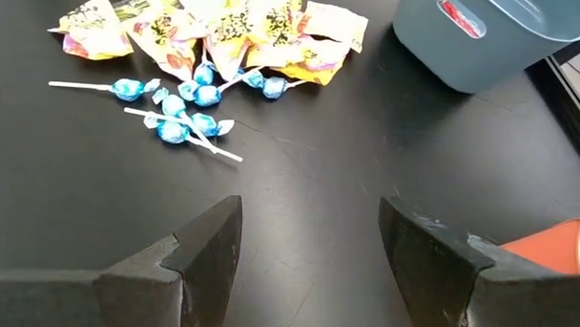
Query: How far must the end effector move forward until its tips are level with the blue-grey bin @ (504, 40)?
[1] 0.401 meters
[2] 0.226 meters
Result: 2
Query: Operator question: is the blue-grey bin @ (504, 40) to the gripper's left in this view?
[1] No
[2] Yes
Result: 1
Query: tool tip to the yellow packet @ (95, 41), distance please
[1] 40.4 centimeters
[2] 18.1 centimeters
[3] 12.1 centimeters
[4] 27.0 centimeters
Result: 4
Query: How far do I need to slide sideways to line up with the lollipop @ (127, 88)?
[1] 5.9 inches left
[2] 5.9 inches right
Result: 1
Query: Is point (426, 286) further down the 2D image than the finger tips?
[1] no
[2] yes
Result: 2
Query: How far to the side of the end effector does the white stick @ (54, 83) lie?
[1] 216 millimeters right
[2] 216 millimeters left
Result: 2
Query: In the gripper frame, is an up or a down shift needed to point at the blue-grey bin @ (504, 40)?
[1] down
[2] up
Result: 2
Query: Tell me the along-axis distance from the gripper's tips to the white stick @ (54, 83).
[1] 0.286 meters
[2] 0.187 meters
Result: 2
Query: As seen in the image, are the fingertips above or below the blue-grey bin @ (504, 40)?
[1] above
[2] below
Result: 2
